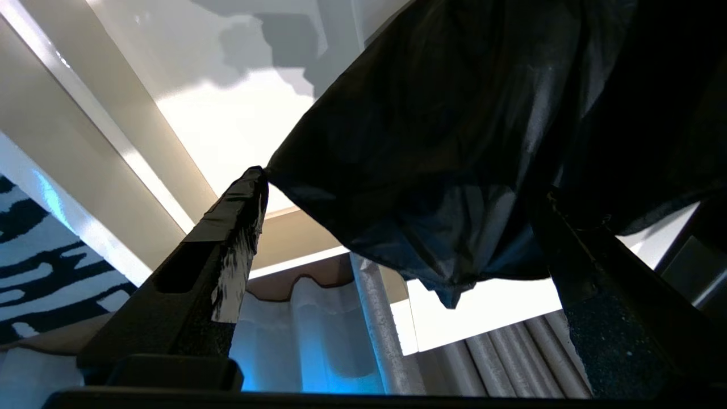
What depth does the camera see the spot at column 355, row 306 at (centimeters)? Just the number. 91.6
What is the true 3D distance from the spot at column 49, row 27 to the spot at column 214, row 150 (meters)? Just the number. 0.148
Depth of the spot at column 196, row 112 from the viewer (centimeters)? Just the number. 31.1
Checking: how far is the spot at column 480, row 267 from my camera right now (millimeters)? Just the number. 147
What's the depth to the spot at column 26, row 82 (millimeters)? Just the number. 193
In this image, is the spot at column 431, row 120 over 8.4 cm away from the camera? yep
